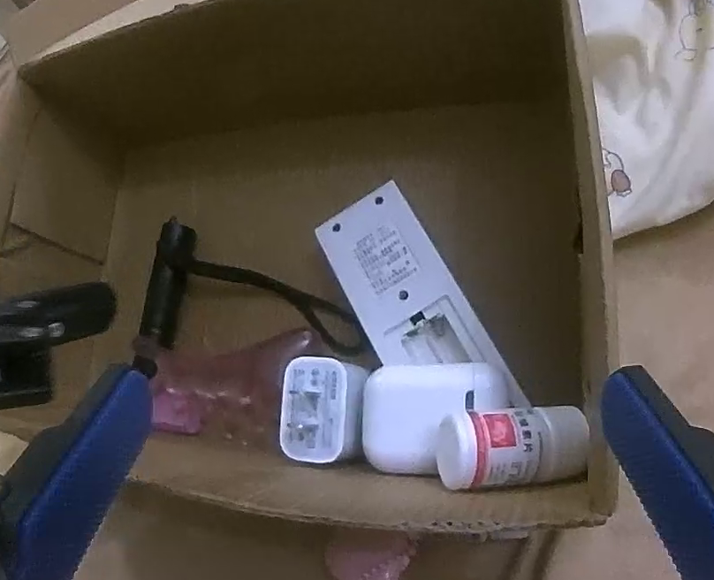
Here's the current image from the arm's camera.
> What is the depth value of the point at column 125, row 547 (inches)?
Roughly 9.8 in.
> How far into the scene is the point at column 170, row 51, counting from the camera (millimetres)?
Roughly 230 mm.
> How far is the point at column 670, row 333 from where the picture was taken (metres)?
Roughly 0.208 m.
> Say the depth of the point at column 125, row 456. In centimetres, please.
Roughly 9.6 cm.
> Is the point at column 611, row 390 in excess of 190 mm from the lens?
No.
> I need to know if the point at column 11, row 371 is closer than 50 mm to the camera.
No.
